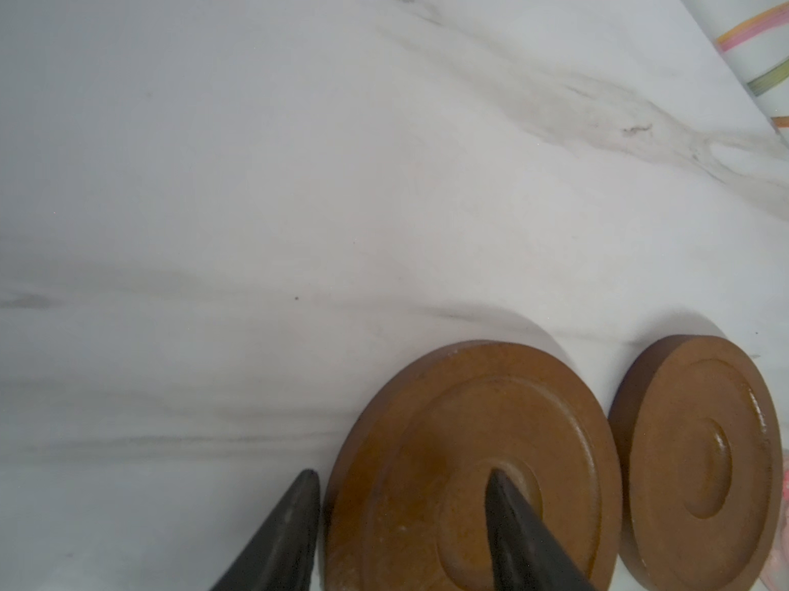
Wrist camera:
Does the end disc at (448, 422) appear on the right-hand side relative to the gripper? True or false? -> true
